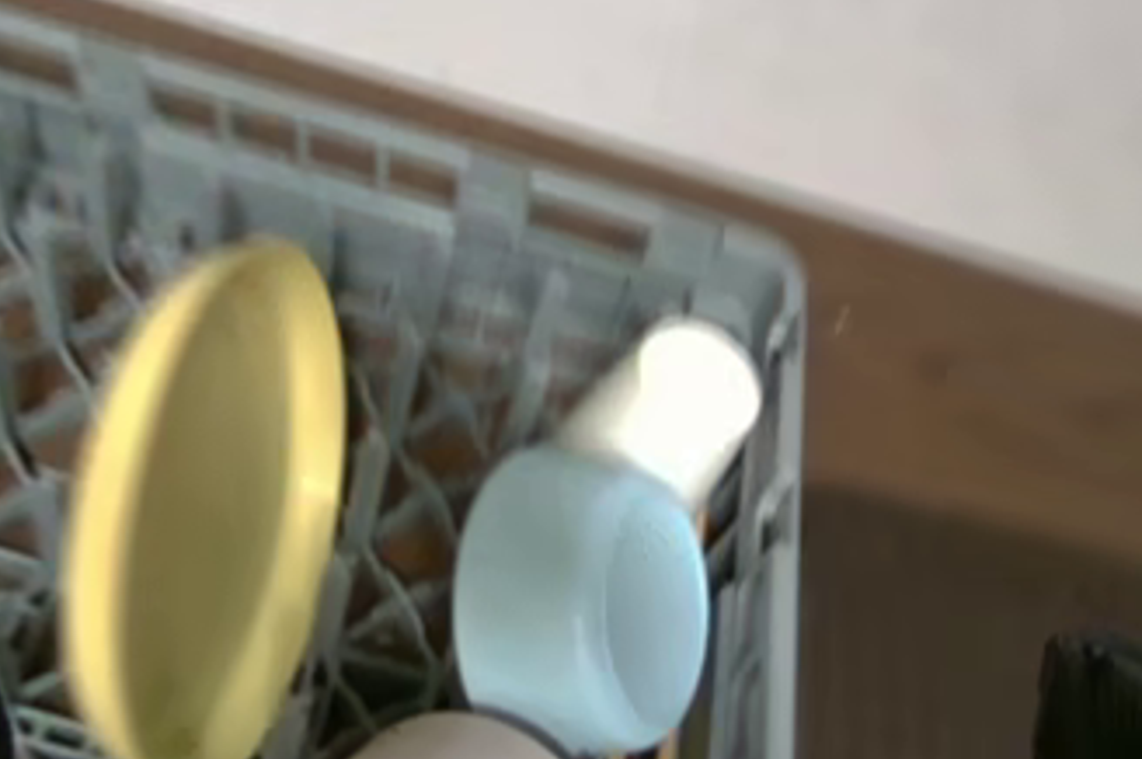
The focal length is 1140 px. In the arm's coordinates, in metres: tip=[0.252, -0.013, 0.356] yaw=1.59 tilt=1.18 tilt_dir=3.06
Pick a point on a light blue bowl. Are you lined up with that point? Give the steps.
Light blue bowl: pixel (583, 579)
Going straight down, the gripper lands: below the image
Offset right in the image ≈ 0.087 m
Offset up in the image ≈ 0.140 m
Image right, in the arm's axes = (cos(yaw), sin(yaw)) = (cos(1.59), sin(1.59)) = (-0.019, 1.000)
Image up, in the arm's axes = (-sin(yaw), cos(yaw)) = (-1.000, -0.019)
Move = offset right × image right + offset up × image up = 0.087 × (-0.019, 1.000) + 0.140 × (-1.000, -0.019) = (-0.142, 0.084) m
Goal = tip + move = (0.252, -0.013) + (-0.142, 0.084) = (0.110, 0.071) m
Length of the move = √((-0.142)² + 0.084²) = 0.165 m
Lined up (within 0.02 m)? 0.165 ≥ 0.02, so no
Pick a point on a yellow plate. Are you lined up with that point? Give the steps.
Yellow plate: pixel (210, 464)
Going straight down, the gripper lands: below the image
Offset right in the image ≈ -0.042 m
Offset up in the image ≈ 0.182 m
Image right, in the arm's axes = (cos(yaw), sin(yaw)) = (cos(1.59), sin(1.59)) = (-0.019, 1.000)
Image up, in the arm's axes = (-sin(yaw), cos(yaw)) = (-1.000, -0.019)
Move = offset right × image right + offset up × image up = -0.042 × (-0.019, 1.000) + 0.182 × (-1.000, -0.019) = (-0.181, -0.045) m
Goal = tip + move = (0.252, -0.013) + (-0.181, -0.045) = (0.071, -0.058) m
Length of the move = √((-0.181)² + (-0.045)²) = 0.187 m
Lined up (within 0.02 m)? 0.187 ≥ 0.02, so no
